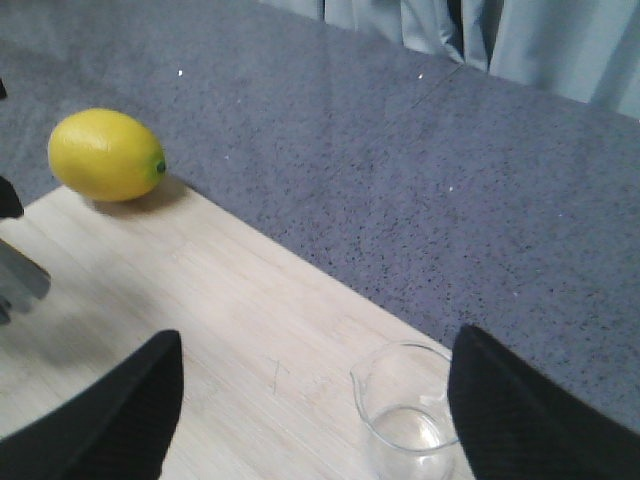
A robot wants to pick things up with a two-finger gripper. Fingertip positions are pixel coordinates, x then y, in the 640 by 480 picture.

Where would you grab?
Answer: [[52, 188], [168, 139]]

